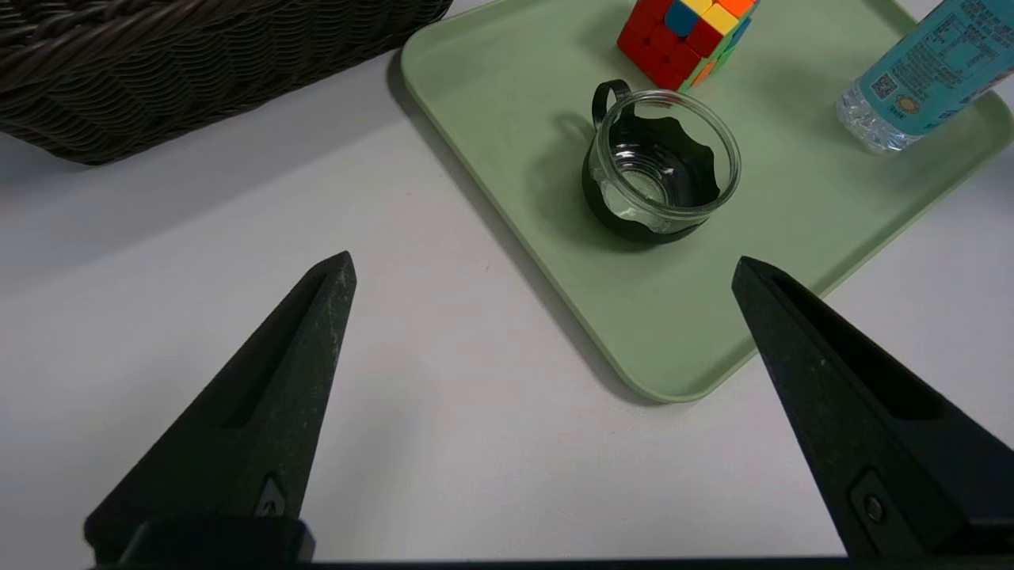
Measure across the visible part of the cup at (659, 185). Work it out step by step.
Physical span: about 8.2 cm
Opposite edges: (652, 242), (672, 92)
Apparent span = sqrt((672 - 652)^2 + (242 - 92)^2) = 151 px
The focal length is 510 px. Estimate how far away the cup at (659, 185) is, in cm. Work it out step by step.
Distance from the camera = focal length * physical span / apparent span = 510 * 8.2 / 151 = 27.7 cm
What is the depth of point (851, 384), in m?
0.083
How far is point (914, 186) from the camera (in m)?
0.343
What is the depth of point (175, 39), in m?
0.192
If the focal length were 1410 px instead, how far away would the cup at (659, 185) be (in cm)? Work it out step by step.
Distance from the camera = focal length * physical span / apparent span = 1410 * 8.2 / 151 = 76.6 cm
